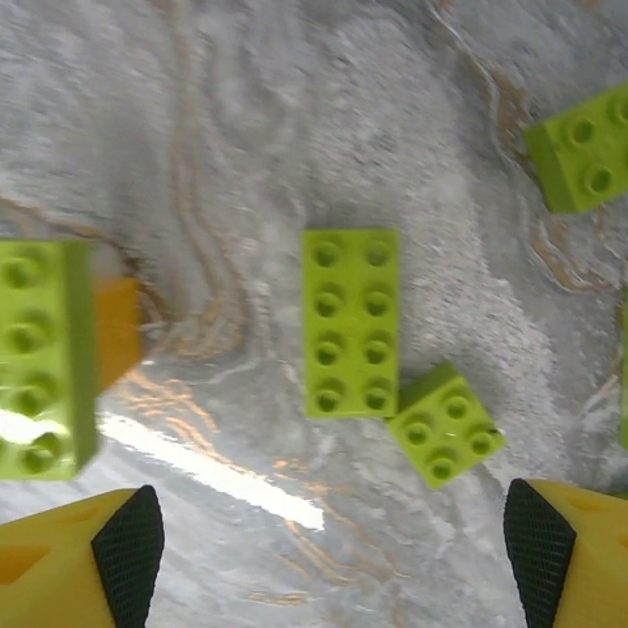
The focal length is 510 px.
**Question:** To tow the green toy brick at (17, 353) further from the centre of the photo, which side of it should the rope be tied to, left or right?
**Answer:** Left.

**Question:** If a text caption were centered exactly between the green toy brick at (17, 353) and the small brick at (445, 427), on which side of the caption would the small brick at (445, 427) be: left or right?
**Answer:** Right.

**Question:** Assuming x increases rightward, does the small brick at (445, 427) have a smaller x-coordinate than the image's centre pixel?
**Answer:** No.

